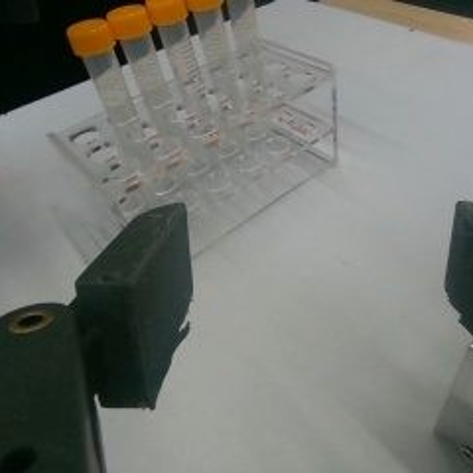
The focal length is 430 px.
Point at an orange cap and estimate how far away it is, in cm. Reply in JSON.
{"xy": [87, 34], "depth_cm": 20.9}
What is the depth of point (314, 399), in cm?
19.4
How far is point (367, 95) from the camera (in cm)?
36.9
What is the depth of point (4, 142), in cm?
38.1
